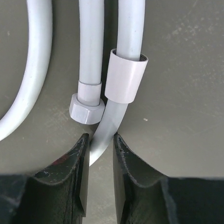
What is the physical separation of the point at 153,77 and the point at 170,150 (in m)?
0.066

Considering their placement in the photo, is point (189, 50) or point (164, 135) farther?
point (164, 135)

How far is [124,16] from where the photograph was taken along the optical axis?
9.6 centimetres

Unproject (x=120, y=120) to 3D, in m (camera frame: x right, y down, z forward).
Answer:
(0.006, 0.006, 0.135)

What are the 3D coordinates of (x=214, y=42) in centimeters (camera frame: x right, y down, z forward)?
(6.3, -4.2, 11.7)

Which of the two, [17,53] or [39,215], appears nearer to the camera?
[39,215]

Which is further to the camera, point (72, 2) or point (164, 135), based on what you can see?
point (164, 135)

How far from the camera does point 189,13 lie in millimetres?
111

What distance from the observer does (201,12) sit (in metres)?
0.110

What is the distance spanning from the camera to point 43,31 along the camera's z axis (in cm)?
11.6

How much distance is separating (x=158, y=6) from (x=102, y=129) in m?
0.086

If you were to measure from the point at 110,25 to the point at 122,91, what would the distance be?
4.3 centimetres

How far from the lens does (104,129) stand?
13.7 cm

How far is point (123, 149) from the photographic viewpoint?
0.108 meters

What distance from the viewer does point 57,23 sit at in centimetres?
12.0

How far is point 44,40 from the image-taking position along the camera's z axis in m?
0.118

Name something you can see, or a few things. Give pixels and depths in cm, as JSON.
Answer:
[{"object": "white hose", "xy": [121, 22], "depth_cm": 9.8}, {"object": "hex nut", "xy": [86, 109], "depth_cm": 12.6}, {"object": "sleeve", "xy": [126, 80], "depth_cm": 10.7}]

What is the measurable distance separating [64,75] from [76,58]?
16 mm
